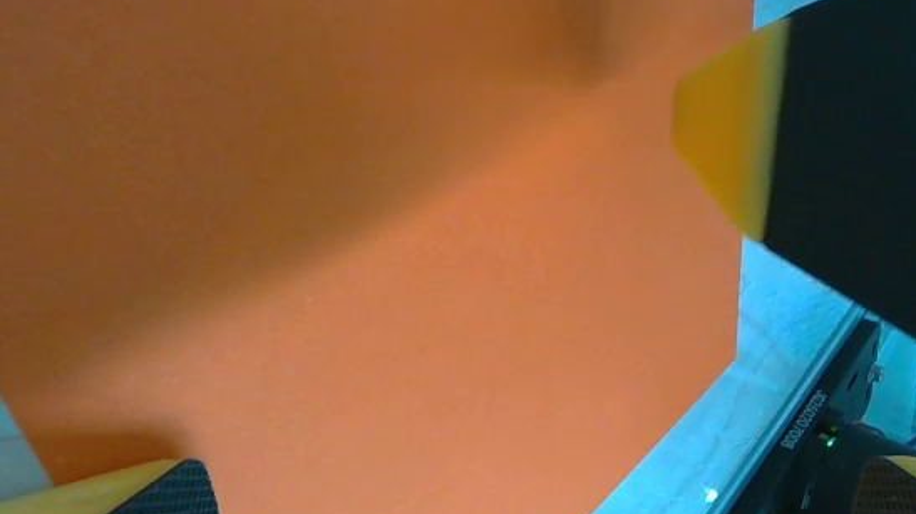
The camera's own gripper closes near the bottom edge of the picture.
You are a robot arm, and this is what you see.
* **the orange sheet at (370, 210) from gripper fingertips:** 5.0 cm
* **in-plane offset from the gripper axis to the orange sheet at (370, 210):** left by 2.6 cm; up by 3.0 cm
